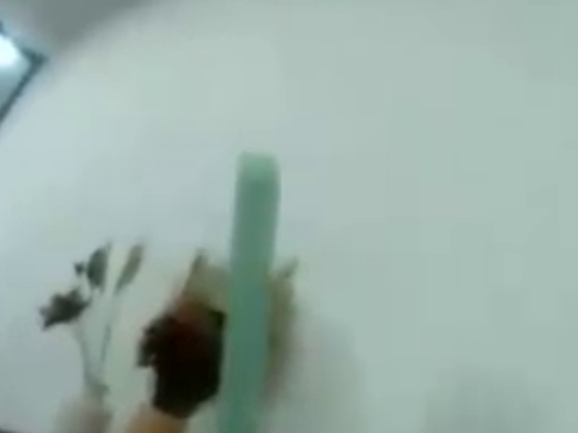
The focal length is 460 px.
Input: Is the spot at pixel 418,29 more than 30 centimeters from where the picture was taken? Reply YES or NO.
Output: YES
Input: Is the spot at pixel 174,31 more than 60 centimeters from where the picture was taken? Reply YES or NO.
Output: YES
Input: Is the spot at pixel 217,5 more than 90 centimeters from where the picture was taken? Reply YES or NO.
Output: YES
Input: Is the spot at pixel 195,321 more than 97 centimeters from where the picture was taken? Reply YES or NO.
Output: NO
